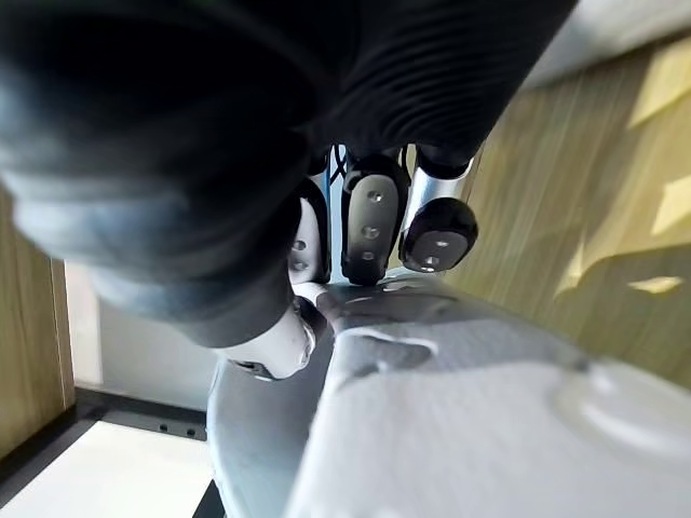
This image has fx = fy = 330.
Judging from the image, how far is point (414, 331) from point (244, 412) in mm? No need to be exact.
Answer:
58 mm
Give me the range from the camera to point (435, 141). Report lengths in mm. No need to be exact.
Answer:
76 mm
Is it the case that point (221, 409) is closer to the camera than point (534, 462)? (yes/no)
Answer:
No
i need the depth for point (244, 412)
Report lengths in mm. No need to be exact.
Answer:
97 mm
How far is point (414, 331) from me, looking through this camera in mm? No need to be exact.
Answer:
104 mm
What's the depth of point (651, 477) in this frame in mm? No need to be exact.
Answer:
67 mm
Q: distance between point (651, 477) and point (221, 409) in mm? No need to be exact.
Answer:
106 mm
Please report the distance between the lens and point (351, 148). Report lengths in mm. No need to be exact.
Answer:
82 mm
